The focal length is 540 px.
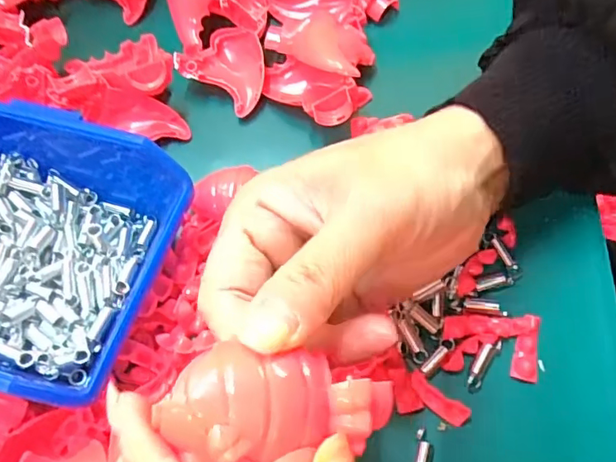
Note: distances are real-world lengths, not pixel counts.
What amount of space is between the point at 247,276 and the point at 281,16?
25.0cm

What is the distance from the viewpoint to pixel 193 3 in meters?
0.35

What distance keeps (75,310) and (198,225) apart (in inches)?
2.88

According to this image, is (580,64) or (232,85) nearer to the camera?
(580,64)

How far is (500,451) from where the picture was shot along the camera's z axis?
0.794 ft

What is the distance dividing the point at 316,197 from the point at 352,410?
0.228 feet

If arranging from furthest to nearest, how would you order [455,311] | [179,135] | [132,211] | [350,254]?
[179,135] → [132,211] → [455,311] → [350,254]

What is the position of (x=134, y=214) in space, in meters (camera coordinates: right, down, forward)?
(-0.094, -0.009, 0.296)

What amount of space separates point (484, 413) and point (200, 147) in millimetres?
226

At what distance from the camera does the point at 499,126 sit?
259 millimetres

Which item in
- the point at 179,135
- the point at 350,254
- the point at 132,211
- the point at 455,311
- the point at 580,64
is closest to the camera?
the point at 350,254

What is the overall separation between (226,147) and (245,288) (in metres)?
0.18

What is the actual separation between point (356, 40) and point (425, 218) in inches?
7.79

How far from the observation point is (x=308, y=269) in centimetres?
15.9

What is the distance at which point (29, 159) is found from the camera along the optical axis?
0.29 metres

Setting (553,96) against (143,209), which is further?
(143,209)

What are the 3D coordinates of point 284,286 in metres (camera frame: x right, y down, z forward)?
(-0.007, 0.016, 0.157)

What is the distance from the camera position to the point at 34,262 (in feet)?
0.86

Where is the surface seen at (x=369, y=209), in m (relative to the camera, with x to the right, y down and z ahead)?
(0.018, -0.006, 0.161)

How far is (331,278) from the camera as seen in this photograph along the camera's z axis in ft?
0.52

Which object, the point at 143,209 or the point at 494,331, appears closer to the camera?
the point at 494,331

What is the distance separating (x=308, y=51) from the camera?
31.8 centimetres

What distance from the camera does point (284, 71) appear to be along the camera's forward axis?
0.34 metres
